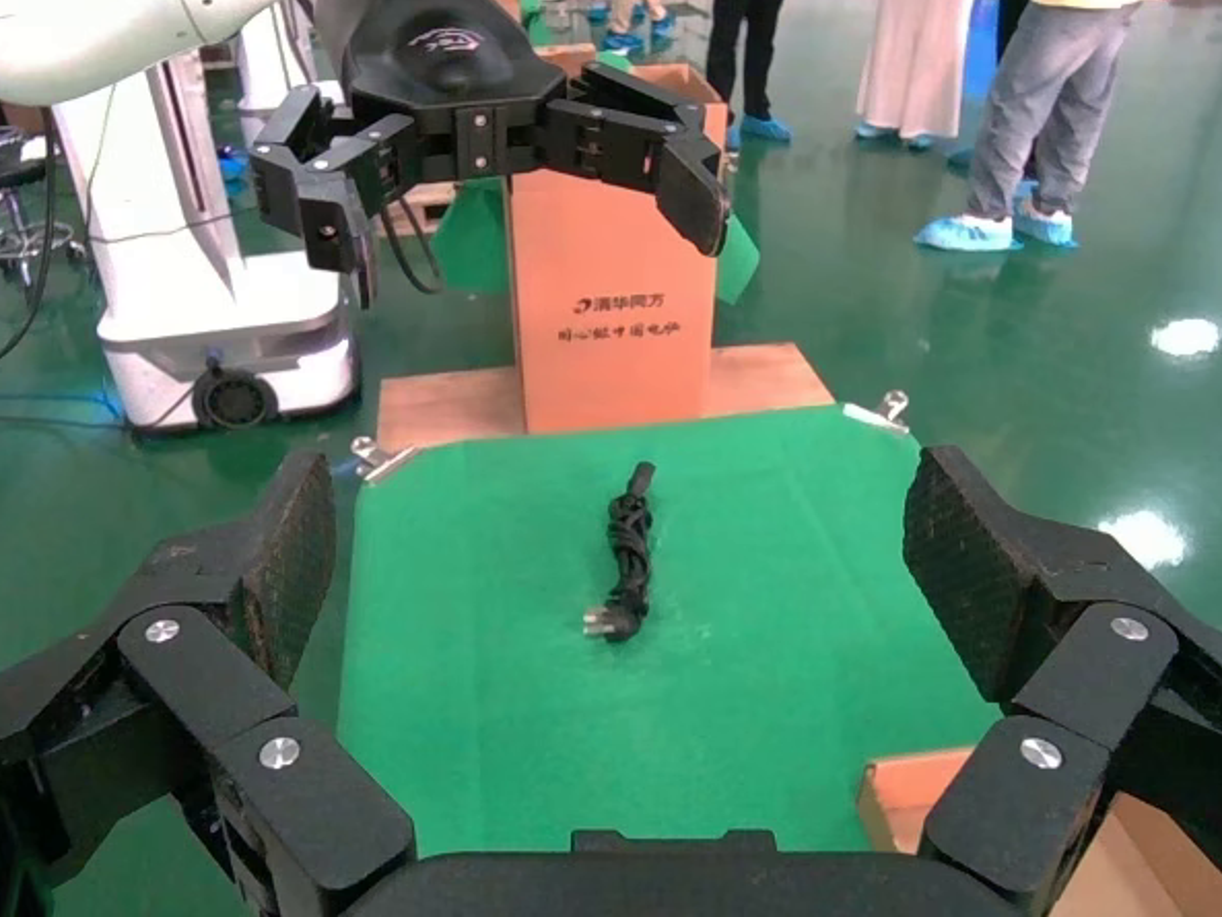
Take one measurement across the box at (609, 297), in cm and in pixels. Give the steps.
True size ≈ 37.4 cm
Endpoints: (515, 304), (714, 290)
Apparent size = √((714 − 515)² + (304 − 290)²) = 199 px
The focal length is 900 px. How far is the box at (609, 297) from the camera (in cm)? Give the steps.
Distance = focal length × true size ÷ apparent size = 900 × 37.4 ÷ 199 = 169.1 cm
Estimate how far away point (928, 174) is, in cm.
334.6
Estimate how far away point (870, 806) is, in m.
0.601
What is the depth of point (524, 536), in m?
0.862
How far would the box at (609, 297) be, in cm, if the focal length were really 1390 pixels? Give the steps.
Distance = focal length × true size ÷ apparent size = 1390 × 37.4 ÷ 199 = 261.2 cm
